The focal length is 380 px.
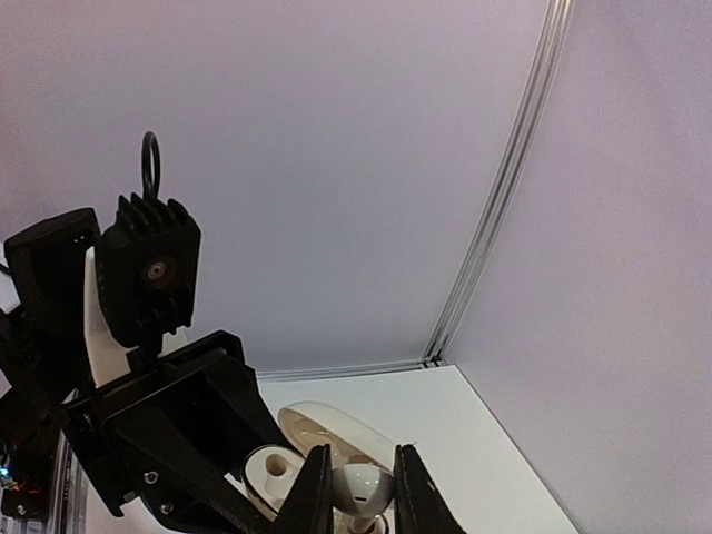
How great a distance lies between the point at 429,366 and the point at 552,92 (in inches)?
24.55

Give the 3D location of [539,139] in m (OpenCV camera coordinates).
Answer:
(0.329, -0.229, 0.611)

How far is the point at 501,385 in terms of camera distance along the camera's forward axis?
2.207 feet

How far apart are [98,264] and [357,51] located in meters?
0.478

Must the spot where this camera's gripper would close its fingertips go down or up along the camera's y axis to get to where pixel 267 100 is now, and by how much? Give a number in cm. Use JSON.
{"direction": "up", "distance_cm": 27.5}

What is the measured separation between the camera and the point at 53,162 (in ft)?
1.274

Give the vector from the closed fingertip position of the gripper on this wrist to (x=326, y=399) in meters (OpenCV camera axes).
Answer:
(-0.055, 0.180, 0.537)

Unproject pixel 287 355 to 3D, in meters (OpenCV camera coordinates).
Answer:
(-0.134, 0.171, 0.706)

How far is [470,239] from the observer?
736 mm

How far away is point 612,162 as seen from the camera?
0.475 metres

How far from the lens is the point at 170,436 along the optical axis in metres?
0.117

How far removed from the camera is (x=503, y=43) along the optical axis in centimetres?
54.4

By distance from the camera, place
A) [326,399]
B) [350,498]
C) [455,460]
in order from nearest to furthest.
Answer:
[350,498] < [455,460] < [326,399]

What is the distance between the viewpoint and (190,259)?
13.5cm

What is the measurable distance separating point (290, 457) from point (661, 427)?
0.537 m

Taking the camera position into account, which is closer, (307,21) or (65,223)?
(65,223)

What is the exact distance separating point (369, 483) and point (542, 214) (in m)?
0.632

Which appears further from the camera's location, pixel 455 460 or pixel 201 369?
pixel 455 460

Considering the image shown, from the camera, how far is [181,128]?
44.2cm

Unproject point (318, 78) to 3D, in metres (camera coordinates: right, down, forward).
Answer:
(-0.054, -0.258, 0.478)

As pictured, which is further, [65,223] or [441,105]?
[441,105]

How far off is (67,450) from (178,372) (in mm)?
456

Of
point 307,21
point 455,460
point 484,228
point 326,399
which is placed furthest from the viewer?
point 484,228

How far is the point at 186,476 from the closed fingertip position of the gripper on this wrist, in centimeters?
6.2

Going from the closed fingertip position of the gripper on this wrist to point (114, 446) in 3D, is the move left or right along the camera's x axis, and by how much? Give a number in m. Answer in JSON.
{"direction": "left", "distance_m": 0.104}

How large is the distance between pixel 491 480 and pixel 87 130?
2.621 feet

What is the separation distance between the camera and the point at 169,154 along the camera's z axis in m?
0.453
